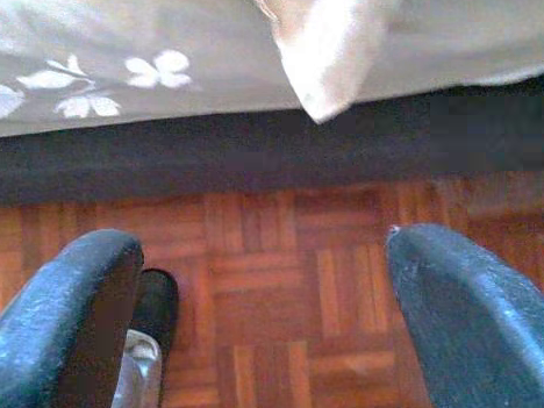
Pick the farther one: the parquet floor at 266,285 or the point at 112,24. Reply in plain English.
For the parquet floor at 266,285 versus the point at 112,24, the deeper object is the parquet floor at 266,285.
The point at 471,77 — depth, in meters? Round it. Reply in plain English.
The point at 471,77 lies at roughly 0.37 meters from the camera.
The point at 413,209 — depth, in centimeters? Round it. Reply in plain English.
In this image, the depth of the point at 413,209 is roughly 73 centimeters.
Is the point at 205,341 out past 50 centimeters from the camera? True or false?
True
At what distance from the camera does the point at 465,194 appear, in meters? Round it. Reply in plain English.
In camera coordinates, the point at 465,194 has a depth of 0.75 meters.
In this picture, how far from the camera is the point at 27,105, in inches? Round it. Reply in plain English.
The camera sees the point at 27,105 at a depth of 13 inches.
